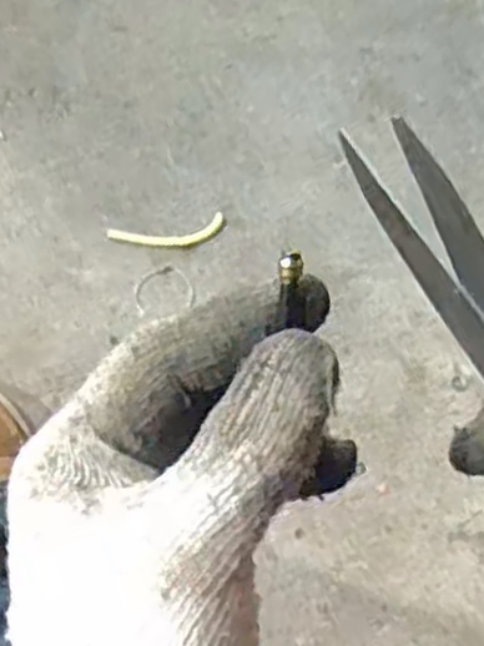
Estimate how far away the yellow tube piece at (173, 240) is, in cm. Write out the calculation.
Edge pixels: (106, 237), (225, 218)
Real size ~ 12.4 cm
Size in the image = sqrt((225 - 106)**2 + (237 - 218)**2) = 121 px
Focal length ~ 910 px
Depth = focal length * real size / size in the image = 910 * 12.4 / 121 = 93.3 cm
